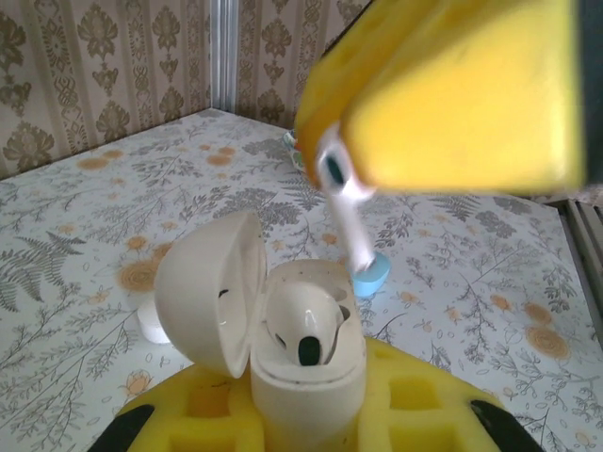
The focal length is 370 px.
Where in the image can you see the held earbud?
[348, 207]

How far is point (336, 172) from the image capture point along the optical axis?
70mm

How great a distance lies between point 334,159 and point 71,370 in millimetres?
294

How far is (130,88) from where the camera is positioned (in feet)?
2.03

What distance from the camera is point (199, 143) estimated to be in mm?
640

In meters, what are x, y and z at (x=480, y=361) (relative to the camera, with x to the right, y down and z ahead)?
(0.158, 0.121, 0.327)

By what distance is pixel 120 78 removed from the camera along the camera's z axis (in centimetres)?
59.5

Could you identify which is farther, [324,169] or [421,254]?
[421,254]

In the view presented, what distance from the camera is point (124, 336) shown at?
11.80 inches

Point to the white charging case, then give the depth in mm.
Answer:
(306,386), 55 mm

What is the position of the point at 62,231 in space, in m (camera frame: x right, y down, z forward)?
(-0.265, 0.005, 0.398)

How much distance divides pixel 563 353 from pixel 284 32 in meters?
0.70

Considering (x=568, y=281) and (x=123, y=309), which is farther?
(x=568, y=281)

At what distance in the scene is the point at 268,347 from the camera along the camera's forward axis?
62 millimetres

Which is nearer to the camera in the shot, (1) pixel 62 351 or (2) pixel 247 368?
(2) pixel 247 368

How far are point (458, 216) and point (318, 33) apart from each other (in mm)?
437

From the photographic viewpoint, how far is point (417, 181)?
63mm

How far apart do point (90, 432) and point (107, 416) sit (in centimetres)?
1.2

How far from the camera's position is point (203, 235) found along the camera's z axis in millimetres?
69
